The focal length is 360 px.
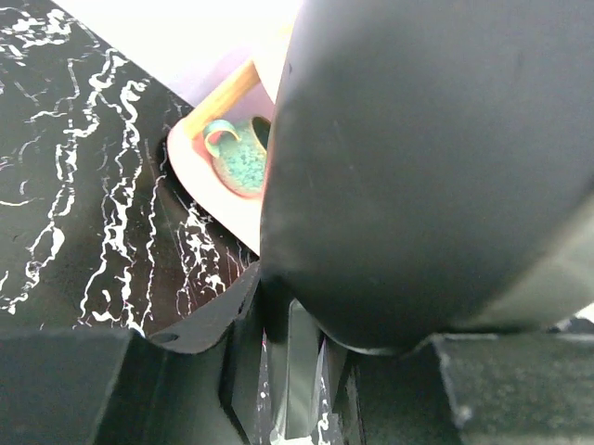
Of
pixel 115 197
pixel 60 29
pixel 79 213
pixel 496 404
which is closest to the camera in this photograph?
pixel 496 404

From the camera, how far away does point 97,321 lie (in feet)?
1.023

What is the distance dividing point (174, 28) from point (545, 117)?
1.882 feet

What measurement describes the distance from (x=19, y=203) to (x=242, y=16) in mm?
375

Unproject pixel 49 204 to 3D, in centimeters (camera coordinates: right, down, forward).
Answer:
(-22.7, -2.0, 32.7)

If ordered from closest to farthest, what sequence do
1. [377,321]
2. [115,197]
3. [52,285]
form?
1. [377,321]
2. [52,285]
3. [115,197]

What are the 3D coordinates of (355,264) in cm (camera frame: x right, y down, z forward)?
(1.0, 0.7, 6.4)

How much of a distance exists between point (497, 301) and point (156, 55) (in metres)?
0.602

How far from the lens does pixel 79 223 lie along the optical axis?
0.341 m

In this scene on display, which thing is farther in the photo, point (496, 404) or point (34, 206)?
point (34, 206)

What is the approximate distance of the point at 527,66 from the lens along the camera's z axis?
0.043m

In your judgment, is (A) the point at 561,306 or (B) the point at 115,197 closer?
(A) the point at 561,306

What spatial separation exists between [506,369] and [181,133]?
50.7 cm

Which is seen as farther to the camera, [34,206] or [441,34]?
[34,206]

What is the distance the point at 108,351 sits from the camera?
0.034 metres

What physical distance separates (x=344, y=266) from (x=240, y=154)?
429 mm

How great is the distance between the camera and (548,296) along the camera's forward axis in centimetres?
4.6

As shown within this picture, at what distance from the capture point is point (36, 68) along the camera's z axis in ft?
1.279

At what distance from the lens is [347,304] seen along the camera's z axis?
68 millimetres

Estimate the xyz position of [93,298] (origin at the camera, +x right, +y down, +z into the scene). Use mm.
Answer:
(-182, 64, 318)

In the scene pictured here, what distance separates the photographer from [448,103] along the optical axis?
0.050 metres

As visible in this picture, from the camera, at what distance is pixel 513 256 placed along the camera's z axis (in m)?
0.046

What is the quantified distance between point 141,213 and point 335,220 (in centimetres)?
38.8
